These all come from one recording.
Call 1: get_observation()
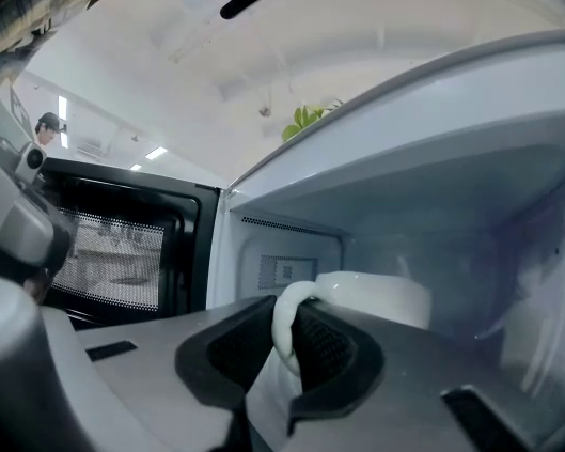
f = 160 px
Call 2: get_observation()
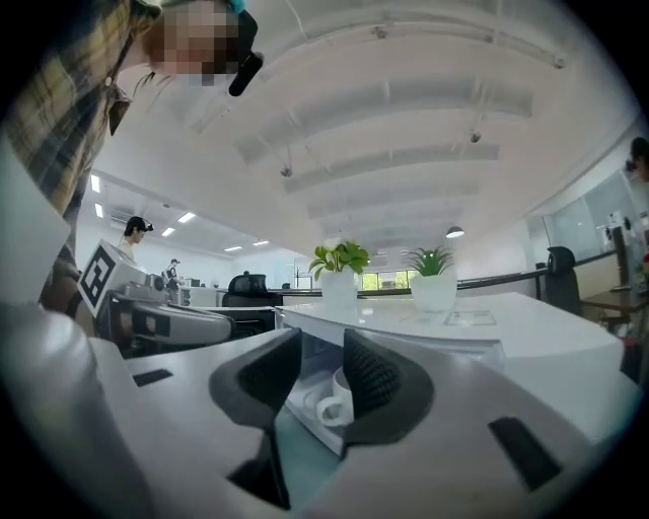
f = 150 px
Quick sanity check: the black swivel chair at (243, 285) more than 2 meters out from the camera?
No.
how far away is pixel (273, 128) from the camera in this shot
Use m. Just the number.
2.0
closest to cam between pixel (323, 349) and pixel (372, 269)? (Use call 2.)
pixel (323, 349)
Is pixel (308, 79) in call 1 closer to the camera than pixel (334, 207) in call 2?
Yes.
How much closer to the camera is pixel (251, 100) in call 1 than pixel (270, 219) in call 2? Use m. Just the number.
0.9
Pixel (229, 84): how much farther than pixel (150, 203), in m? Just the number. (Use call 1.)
2.0
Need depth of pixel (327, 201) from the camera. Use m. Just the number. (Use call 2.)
4.2
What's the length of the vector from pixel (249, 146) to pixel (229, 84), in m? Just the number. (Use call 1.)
1.4
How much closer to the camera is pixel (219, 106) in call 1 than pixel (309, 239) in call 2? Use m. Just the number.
2.6
